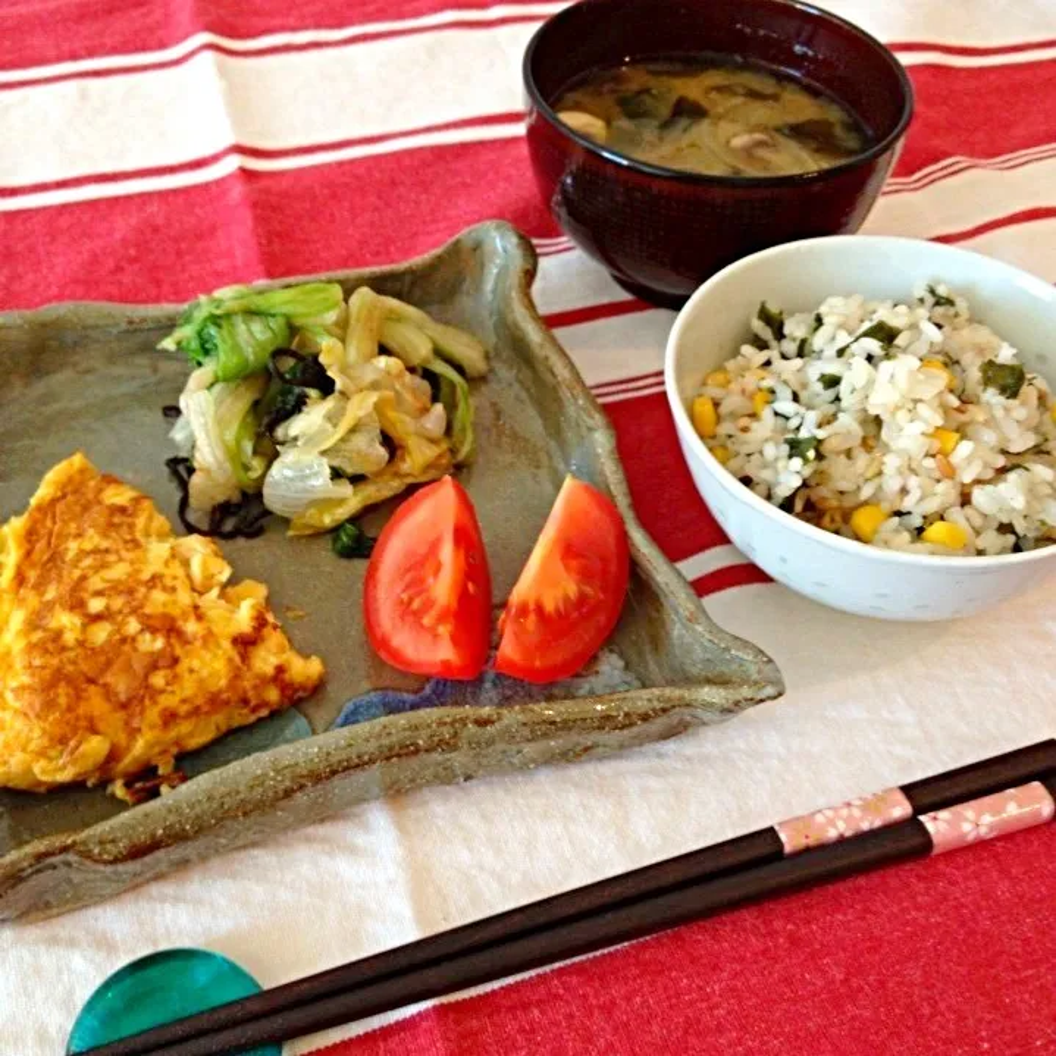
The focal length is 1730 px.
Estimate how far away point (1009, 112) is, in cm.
60.9
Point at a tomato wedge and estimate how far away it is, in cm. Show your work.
Pixel: (567, 589)
Opposite edges: (532, 680), (601, 494)
Span in the image = sqrt((601 - 532)^2 + (680 - 494)^2) = 198 px
Real span ≈ 4.8 cm
Distance from the camera = focal length * real span / span in the image = 1730 * 4.8 / 198 = 41.9 cm
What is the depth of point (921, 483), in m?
0.41
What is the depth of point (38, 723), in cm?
38.0
